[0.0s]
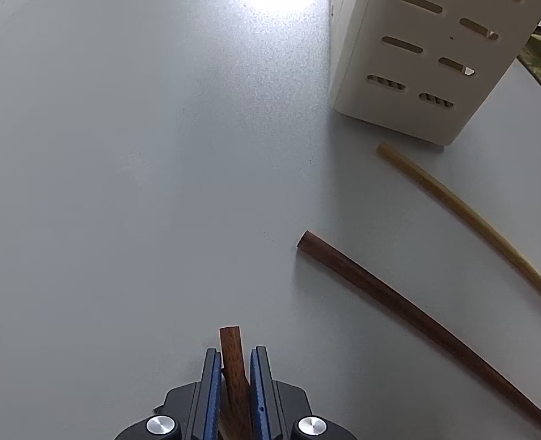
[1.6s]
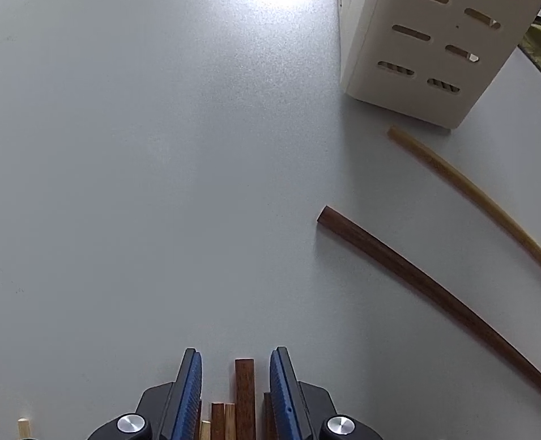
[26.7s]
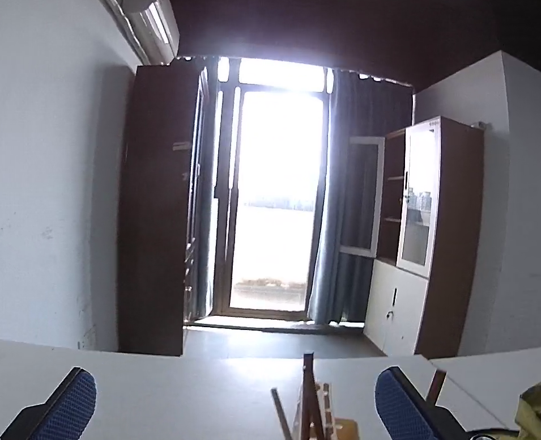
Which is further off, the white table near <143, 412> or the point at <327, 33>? The point at <327, 33> is more distant.
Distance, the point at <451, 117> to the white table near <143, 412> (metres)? That's roughly 3.011 metres.
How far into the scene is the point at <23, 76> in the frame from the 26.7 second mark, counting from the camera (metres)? I'd estimate 0.853 metres.
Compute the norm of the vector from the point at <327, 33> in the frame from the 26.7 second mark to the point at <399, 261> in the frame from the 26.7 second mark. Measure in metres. Approximately 2.019 metres.
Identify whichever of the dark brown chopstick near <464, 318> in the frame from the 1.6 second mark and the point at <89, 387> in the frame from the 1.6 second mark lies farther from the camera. It's the dark brown chopstick near <464, 318> in the frame from the 1.6 second mark.
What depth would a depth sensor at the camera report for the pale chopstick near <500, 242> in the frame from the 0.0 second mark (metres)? 0.163 metres.
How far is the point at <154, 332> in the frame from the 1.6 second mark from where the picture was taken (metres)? The depth is 0.125 metres.
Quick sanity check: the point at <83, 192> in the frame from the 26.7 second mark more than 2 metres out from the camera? no
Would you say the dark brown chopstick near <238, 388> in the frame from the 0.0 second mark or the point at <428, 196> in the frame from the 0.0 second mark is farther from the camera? It's the point at <428, 196> in the frame from the 0.0 second mark.
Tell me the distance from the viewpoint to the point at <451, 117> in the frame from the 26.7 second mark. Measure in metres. Estimated at 2.605 metres.
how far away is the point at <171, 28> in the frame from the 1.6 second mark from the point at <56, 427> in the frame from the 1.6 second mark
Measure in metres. Looks like 0.244 metres.
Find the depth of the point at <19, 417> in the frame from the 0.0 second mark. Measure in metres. Close to 0.097 metres.
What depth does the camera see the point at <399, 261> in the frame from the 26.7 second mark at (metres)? Estimated at 2.593 metres.
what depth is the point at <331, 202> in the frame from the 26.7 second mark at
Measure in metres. About 3.201 metres from the camera.
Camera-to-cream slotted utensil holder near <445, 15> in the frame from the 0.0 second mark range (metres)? 0.110 metres.
